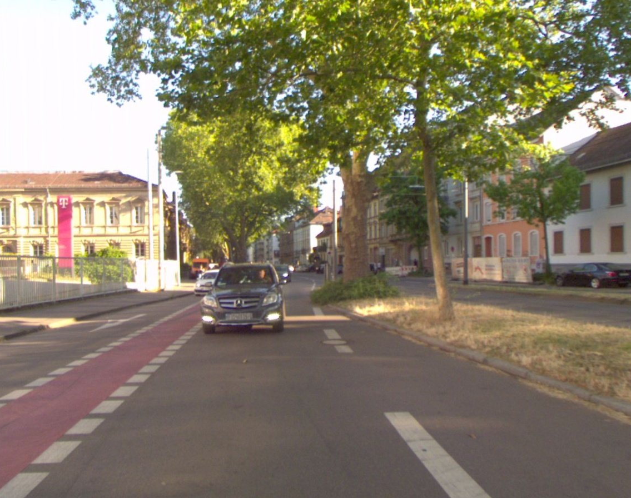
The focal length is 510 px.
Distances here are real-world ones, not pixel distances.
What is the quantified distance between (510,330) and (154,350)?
22.8 ft

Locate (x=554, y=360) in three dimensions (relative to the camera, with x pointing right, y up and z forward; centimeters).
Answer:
(320, -156, 744)

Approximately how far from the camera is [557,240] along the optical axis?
141ft

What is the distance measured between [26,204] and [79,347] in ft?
162

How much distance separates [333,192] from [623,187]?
20363 mm

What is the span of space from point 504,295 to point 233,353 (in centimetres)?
1899

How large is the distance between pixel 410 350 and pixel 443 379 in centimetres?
227

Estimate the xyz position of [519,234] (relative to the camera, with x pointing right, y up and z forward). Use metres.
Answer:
(17.56, 1.09, 48.05)

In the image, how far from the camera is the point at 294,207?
64.3 meters

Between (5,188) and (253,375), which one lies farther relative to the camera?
(5,188)

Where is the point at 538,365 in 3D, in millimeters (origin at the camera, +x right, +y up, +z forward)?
(2959, -1616, 7333)

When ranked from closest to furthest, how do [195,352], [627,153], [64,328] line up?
1. [195,352]
2. [64,328]
3. [627,153]

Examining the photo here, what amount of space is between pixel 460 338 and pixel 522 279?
1194 inches

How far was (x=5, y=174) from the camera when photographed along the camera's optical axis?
54774mm

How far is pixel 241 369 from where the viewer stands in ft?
25.8

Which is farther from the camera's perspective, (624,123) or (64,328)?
(624,123)

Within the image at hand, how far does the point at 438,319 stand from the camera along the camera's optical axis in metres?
11.1

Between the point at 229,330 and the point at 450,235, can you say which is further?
the point at 450,235

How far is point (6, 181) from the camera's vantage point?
5255 centimetres

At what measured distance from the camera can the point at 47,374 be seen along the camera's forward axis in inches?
302

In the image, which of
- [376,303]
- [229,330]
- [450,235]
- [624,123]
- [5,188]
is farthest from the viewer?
[450,235]

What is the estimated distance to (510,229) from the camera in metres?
49.1

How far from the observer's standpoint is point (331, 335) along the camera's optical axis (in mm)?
11411
